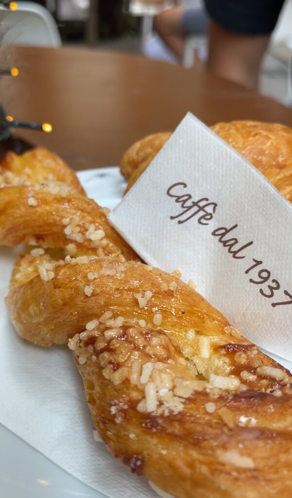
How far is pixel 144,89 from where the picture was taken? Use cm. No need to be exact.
About 66 cm from the camera.

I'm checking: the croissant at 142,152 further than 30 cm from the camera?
yes

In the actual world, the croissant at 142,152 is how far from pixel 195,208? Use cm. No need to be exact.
Approximately 9 cm.

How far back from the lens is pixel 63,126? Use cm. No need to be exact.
Pixel 63,126 sits about 59 cm away.

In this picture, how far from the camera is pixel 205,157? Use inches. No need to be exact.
It's roughly 15 in from the lens.

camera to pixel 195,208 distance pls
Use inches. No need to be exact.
Somewhere near 15 in.

